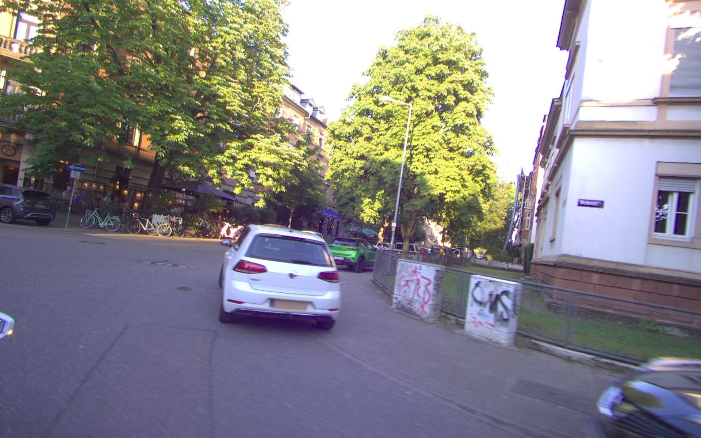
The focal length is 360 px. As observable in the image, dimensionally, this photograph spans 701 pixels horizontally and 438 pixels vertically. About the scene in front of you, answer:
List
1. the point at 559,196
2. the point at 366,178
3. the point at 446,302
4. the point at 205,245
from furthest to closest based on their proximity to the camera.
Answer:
the point at 366,178
the point at 205,245
the point at 559,196
the point at 446,302

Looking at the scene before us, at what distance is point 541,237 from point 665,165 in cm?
1370

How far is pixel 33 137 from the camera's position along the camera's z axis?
18712 mm

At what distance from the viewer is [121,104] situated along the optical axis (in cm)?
1372

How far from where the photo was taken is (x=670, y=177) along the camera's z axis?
902 centimetres

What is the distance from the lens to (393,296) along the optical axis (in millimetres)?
9021

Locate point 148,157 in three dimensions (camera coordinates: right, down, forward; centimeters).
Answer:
(-1504, -505, 2663)

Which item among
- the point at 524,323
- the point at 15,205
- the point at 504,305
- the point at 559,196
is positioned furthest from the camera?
the point at 15,205

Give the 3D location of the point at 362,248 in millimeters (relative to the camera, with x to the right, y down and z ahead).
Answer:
(481, 884, 16530)

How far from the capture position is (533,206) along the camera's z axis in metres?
46.1

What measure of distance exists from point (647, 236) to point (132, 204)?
21.3 m

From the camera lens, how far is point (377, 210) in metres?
39.9

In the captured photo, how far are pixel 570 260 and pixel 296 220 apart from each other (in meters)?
25.9

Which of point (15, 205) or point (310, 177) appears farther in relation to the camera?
point (310, 177)

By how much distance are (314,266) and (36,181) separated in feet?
70.2

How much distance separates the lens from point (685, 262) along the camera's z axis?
880 cm

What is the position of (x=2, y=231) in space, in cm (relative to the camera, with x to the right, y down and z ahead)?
(-1181, 10, 1216)

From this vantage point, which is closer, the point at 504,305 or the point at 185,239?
the point at 504,305

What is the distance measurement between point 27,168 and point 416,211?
73.0 feet

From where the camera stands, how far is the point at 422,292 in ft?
24.6

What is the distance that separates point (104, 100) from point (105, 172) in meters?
12.7

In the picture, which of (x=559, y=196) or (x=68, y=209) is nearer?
(x=559, y=196)

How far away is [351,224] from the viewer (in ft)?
200
